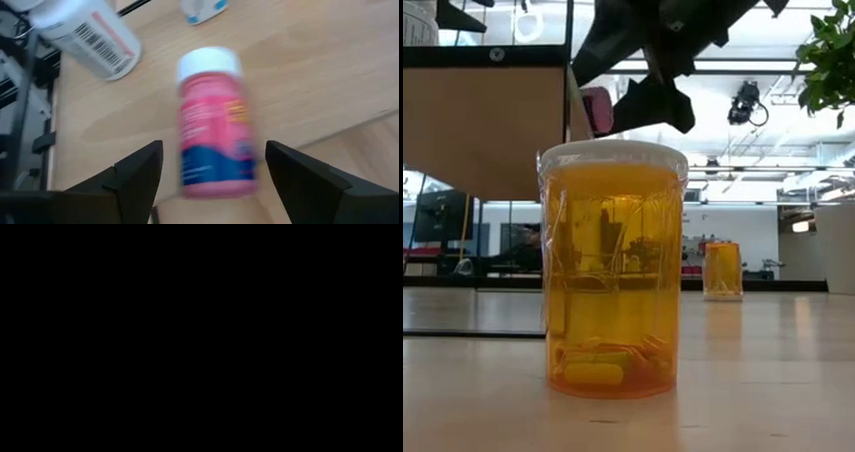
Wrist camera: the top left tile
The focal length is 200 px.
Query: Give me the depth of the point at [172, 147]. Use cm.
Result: 14.0 centimeters
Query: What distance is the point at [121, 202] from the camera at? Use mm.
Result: 61 millimeters
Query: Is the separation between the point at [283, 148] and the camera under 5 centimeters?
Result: no
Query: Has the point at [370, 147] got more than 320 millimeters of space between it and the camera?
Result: no
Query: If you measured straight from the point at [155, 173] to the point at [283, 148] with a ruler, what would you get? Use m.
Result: 0.059 meters
